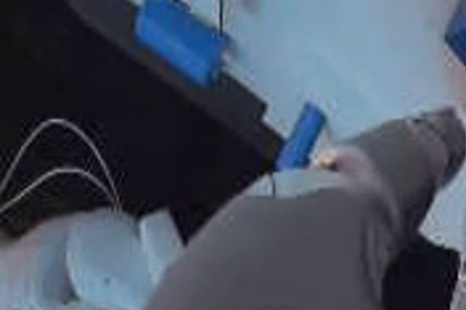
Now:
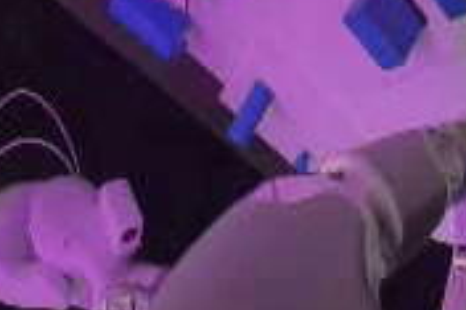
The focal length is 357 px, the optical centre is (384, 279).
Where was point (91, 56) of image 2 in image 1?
[125, 81]
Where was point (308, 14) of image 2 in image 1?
[376, 26]
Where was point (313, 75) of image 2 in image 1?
[377, 96]
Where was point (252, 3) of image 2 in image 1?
[302, 16]
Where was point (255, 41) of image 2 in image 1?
[305, 58]
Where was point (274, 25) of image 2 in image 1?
[329, 40]
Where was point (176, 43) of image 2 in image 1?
[213, 65]
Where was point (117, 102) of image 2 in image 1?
[155, 125]
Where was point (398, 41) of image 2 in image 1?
out of view
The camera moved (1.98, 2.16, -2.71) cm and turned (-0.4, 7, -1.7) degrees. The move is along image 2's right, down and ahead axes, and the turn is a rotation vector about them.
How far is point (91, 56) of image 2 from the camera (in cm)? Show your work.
In image 1: (125, 81)
Lens distortion: too large to triangulate
Depth by eye ~ 44.6 cm
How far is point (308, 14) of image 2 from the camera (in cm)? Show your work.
In image 1: (376, 26)
Lens distortion: too large to triangulate
Depth by eye ~ 14.7 cm
